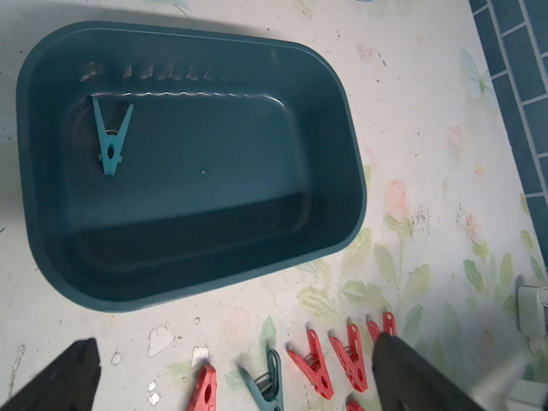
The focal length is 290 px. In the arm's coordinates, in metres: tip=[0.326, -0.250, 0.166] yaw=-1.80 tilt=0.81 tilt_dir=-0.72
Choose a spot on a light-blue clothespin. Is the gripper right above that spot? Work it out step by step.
Light-blue clothespin: at (111, 137)
Where the gripper would land: (169, 296)
Offset right in the picture: about -0.037 m
Offset up in the picture: about 0.102 m
Picture right, in the arm's axes = (cos(yaw), sin(yaw)) = (cos(-1.80), sin(-1.80)) = (-0.227, -0.974)
Picture up, in the arm's axes = (-sin(yaw), cos(yaw)) = (0.974, -0.227)
Move = offset right * picture right + offset up * picture up = -0.037 * (-0.227, -0.974) + 0.102 * (0.974, -0.227) = (0.108, 0.013) m
Target = tip + move = (0.326, -0.250) + (0.108, 0.013) = (0.434, -0.237) m
Distance to move = sqrt(0.108^2 + 0.013^2) = 0.109 m
Lined up (within 0.02 m)? 0.109 >= 0.02, so no
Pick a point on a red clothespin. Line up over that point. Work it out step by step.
Red clothespin: at (313, 369)
Where the gripper would land: (169, 296)
Offset right in the picture: about 0.149 m
Offset up in the picture: about -0.078 m
Picture right, in the arm's axes = (cos(yaw), sin(yaw)) = (cos(-1.80), sin(-1.80)) = (-0.227, -0.974)
Picture up, in the arm's axes = (-sin(yaw), cos(yaw)) = (0.974, -0.227)
Move = offset right * picture right + offset up * picture up = 0.149 * (-0.227, -0.974) + (-0.078) * (0.974, -0.227) = (-0.110, -0.127) m
Target = tip + move = (0.326, -0.250) + (-0.110, -0.127) = (0.216, -0.377) m
Distance to move = sqrt((-0.110)^2 + (-0.127)^2) = 0.168 m
Lined up before moving (within 0.02 m)? 0.168 >= 0.02, so no
